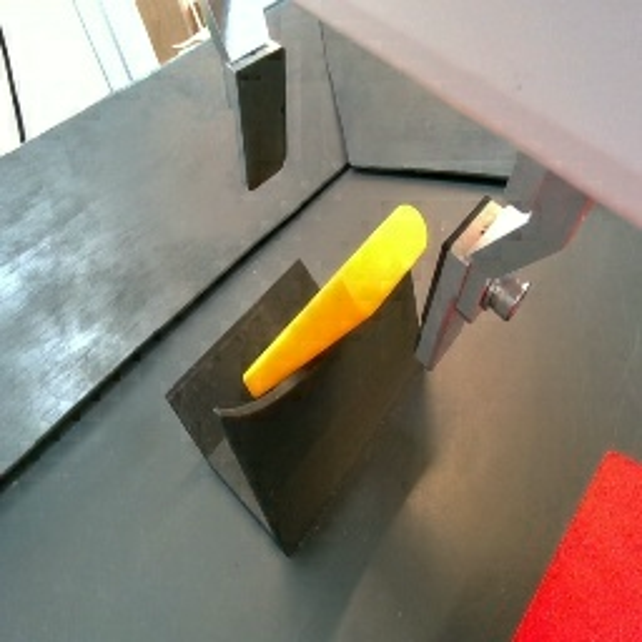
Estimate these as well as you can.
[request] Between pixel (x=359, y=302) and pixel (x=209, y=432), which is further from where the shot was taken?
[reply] Pixel (x=209, y=432).
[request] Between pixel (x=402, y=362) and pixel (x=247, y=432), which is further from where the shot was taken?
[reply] Pixel (x=402, y=362).
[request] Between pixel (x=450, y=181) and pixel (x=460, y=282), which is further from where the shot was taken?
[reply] Pixel (x=450, y=181).
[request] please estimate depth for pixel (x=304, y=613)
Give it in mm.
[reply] 171 mm.
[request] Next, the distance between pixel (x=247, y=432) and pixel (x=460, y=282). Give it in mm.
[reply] 93 mm.
